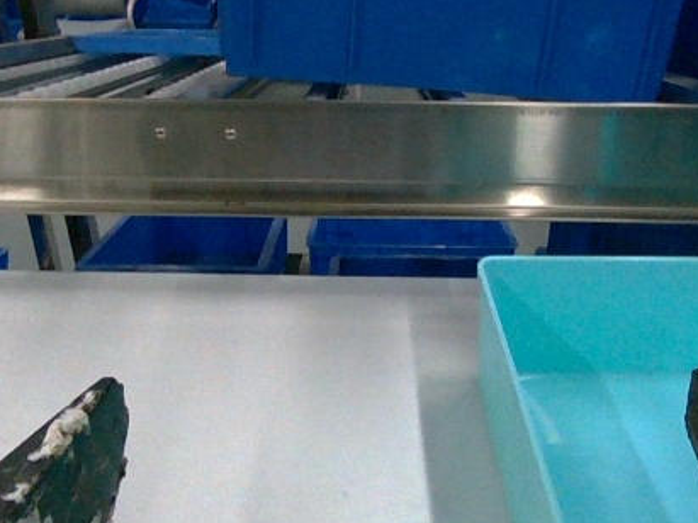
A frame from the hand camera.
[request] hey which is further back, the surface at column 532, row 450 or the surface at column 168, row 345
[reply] the surface at column 168, row 345
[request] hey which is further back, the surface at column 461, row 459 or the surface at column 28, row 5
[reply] the surface at column 28, row 5
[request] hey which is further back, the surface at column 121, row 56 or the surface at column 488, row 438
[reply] the surface at column 121, row 56
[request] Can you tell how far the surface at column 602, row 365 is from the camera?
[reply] The surface at column 602, row 365 sits about 510 mm away.
